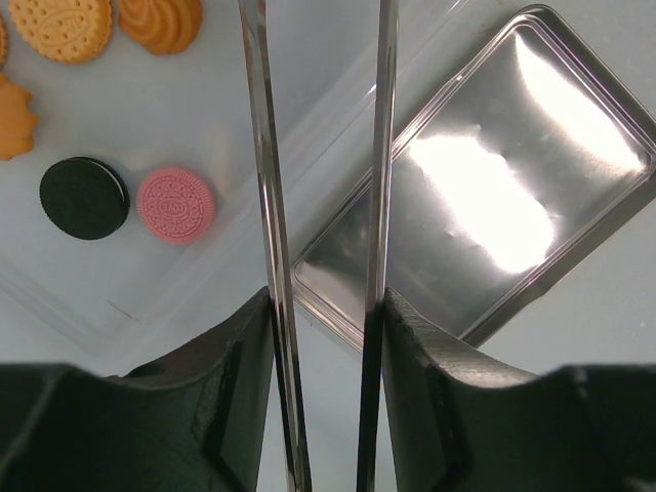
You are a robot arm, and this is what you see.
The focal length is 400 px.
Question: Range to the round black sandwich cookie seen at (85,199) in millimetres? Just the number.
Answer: 222

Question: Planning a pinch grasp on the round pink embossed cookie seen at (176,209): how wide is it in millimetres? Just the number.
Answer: 43

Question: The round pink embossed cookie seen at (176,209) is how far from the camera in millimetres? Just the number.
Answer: 226

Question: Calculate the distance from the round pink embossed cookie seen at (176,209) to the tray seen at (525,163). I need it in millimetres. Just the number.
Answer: 193

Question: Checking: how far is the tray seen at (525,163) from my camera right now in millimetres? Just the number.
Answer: 212

